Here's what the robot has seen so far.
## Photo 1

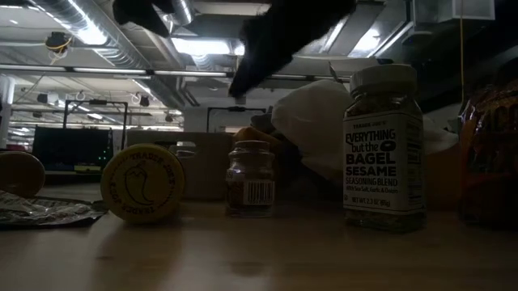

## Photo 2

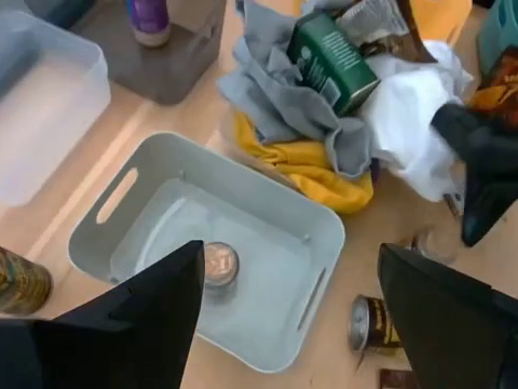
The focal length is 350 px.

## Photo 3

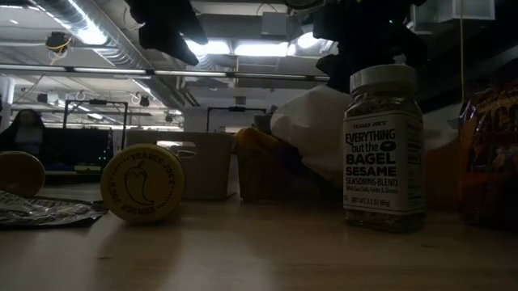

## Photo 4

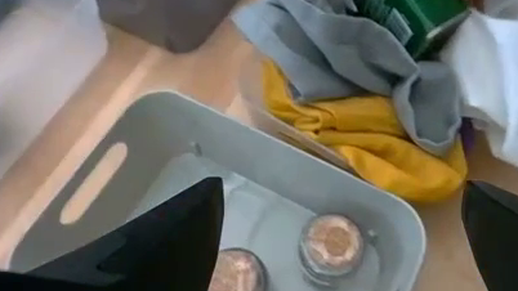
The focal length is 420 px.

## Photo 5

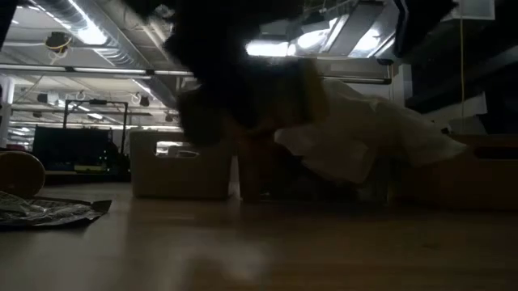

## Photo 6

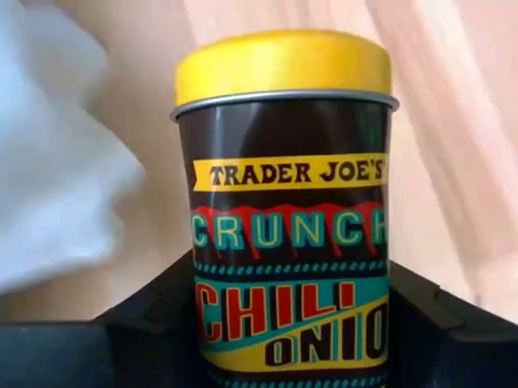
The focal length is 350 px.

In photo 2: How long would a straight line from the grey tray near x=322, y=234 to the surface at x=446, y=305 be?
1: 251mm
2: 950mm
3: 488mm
1
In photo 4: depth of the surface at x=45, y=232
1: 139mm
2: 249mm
2
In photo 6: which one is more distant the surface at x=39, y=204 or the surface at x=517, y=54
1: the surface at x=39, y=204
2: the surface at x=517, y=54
2
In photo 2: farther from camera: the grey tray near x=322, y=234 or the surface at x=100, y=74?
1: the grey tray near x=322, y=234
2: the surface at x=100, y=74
2
